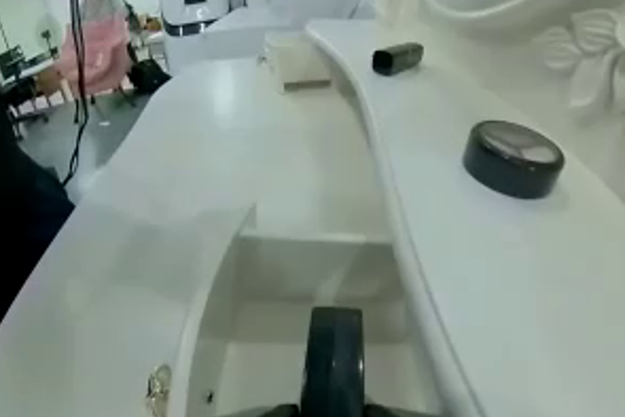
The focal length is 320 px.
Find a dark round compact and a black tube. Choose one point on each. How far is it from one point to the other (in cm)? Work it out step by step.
Dark round compact: pixel (329, 390), depth ≈ 10.9 cm
Black tube: pixel (397, 53), depth ≈ 25.2 cm
Offset across the image ≈ 23.3 cm
Depth offset = 25.2 - 10.9 = 14.3 cm
Total distance = √(offset across the image² + depth offset²) = √(23.3² + 14.3²) = 27.3 cm
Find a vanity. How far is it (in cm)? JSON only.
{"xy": [590, 333], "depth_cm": 9.0}
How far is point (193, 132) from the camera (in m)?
0.38
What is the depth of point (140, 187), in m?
0.30
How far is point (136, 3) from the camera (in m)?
2.38
